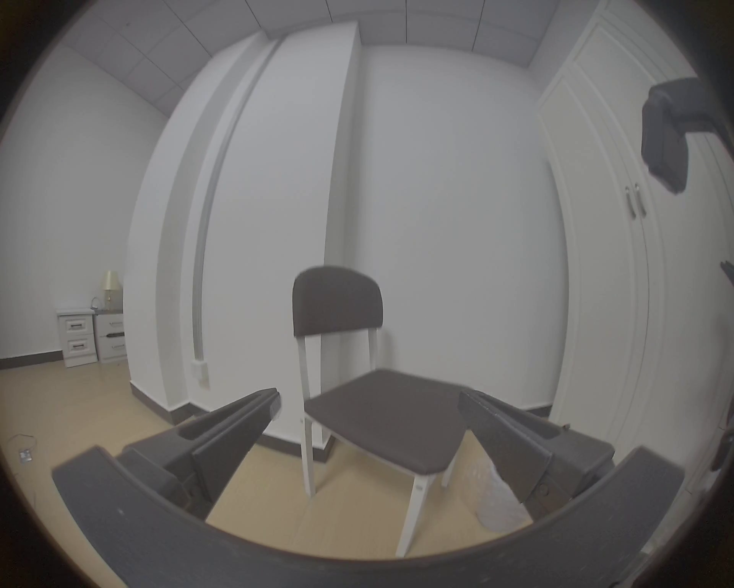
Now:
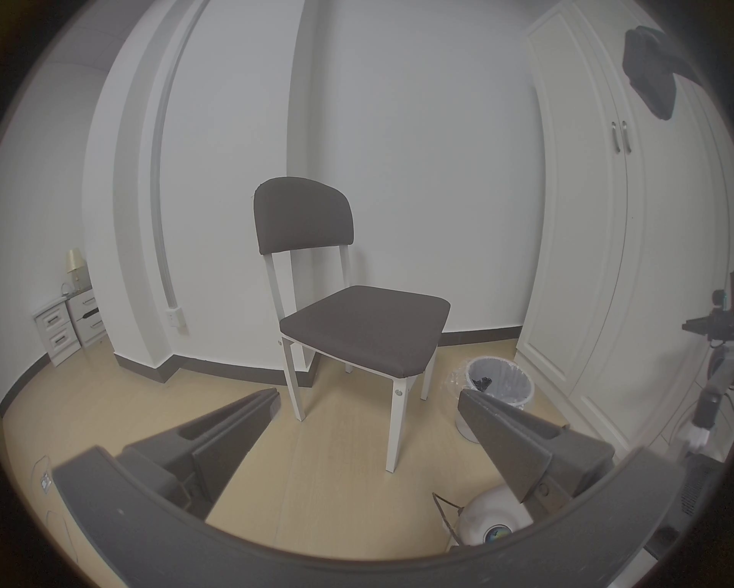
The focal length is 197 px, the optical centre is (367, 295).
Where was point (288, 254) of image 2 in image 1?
[319, 335]
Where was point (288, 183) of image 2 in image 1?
[325, 272]
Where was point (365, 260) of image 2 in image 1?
[392, 340]
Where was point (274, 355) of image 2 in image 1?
[292, 427]
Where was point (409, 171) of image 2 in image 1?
[436, 256]
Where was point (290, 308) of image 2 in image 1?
[315, 389]
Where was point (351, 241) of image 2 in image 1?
[380, 325]
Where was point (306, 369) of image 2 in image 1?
[323, 445]
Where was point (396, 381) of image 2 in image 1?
[417, 477]
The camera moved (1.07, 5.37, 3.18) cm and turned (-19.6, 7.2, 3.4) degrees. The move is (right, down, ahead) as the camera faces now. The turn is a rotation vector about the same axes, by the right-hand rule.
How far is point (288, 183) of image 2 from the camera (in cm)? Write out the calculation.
Match in image 1: (325, 272)
Lens distortion: too large to triangulate
Depth by eye ≈ 45.5 cm
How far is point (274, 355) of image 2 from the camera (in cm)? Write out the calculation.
Match in image 1: (292, 427)
Lens distortion: too large to triangulate
Depth by eye ≈ 76.5 cm
